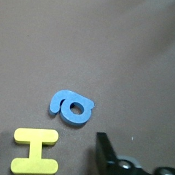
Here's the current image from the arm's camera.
Would you say the blue letter at [70, 108] is left or right of the gripper? Return JSON. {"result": "right"}
In the camera on the hand, the blue letter at [70, 108] is how much up or down from the gripper center line? Give it in cm. Round it. Return JSON. Count up as positive. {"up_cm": 3}
In the direction the gripper is pointing, how far off is the blue letter at [70, 108]? Give it in cm. Round it. Return JSON. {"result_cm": 1}
Tell me the gap between the fingertips and the yellow letter at [35, 152]. Give it in cm. Round it. Return JSON. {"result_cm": 2}
